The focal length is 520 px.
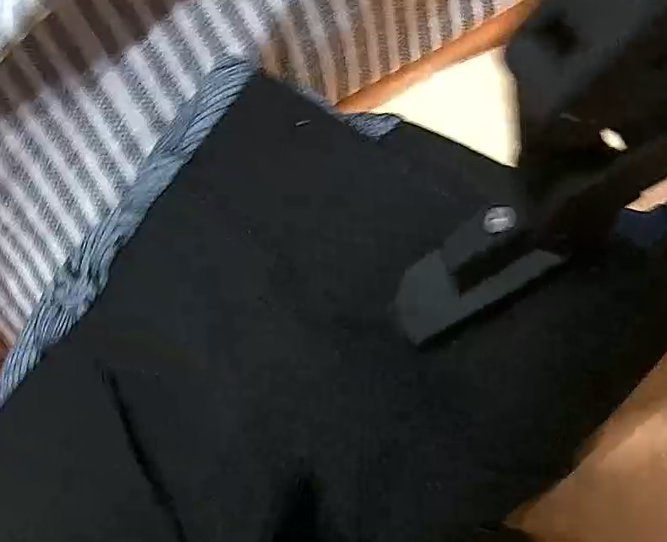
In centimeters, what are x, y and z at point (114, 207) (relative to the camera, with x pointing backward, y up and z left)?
(-24.3, 3.4, 10.9)

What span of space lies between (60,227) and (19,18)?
10.9cm

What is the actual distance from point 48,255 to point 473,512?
0.233m

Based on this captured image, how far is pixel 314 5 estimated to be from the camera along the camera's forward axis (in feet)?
0.734

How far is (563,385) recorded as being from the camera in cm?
12.6

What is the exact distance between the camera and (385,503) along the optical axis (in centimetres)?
13.6

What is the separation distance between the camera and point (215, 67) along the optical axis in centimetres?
22.9

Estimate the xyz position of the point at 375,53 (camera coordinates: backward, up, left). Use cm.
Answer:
(-25.1, 11.3, -2.0)

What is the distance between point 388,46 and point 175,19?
0.350 ft

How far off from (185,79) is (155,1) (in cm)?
4.2

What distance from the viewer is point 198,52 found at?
0.733 ft

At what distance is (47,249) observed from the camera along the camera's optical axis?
0.242 m

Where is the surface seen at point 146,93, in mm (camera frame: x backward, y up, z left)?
(-228, 87, 89)

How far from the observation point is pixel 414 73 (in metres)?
0.264

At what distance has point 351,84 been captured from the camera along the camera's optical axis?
0.843 feet

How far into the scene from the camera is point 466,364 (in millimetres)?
139

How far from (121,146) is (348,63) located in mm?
118

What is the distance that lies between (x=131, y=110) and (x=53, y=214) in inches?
2.56
